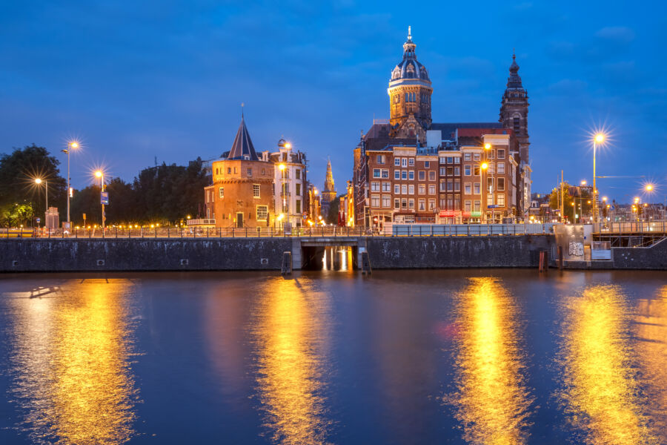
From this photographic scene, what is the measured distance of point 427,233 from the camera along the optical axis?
6084cm

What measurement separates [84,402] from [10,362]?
718 cm

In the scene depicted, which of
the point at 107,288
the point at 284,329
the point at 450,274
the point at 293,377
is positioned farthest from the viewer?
the point at 450,274

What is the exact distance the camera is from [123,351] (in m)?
23.0

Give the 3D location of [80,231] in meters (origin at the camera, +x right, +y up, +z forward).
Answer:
(-27.81, -0.94, 61.44)

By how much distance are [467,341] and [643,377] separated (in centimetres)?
740

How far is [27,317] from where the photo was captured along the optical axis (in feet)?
104

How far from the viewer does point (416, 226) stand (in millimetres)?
61844

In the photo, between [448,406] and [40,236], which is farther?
[40,236]

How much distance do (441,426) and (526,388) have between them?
14.6ft

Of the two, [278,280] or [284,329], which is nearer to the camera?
[284,329]

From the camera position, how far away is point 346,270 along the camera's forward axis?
62469mm

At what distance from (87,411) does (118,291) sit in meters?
28.7

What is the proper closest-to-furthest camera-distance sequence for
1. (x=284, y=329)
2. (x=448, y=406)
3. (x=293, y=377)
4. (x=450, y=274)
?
1. (x=448, y=406)
2. (x=293, y=377)
3. (x=284, y=329)
4. (x=450, y=274)

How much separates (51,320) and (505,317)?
24957mm

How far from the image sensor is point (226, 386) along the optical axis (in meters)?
18.1

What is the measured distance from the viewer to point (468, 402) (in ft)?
53.7

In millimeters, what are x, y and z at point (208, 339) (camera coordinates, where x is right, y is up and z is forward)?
(-5716, -5343, 25594)

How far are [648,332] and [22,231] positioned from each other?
2289 inches

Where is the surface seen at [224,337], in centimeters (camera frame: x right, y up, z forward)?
(-505, -533, 2603)

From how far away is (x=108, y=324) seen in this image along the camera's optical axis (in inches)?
1158

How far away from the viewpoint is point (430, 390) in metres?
17.6

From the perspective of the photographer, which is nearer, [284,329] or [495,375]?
[495,375]
